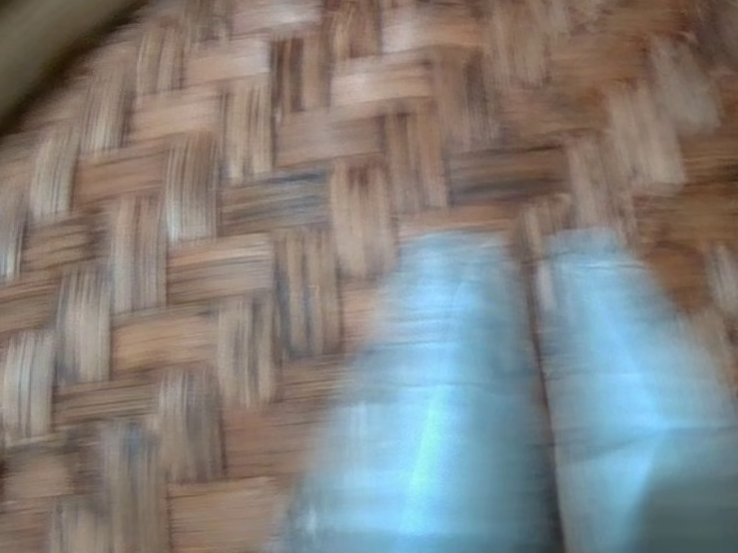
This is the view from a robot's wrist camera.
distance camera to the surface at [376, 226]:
14.0 cm
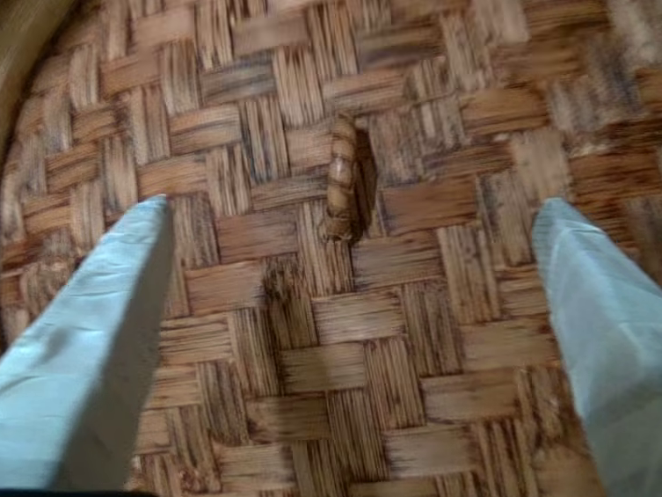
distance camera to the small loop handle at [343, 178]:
15.8 cm
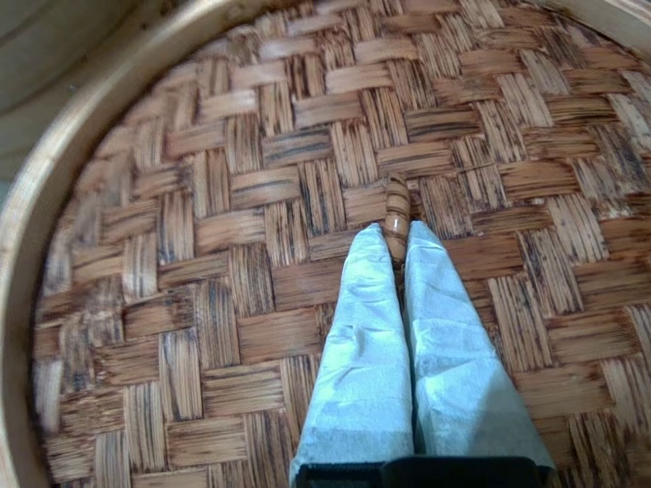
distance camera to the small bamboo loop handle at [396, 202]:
13.5 cm
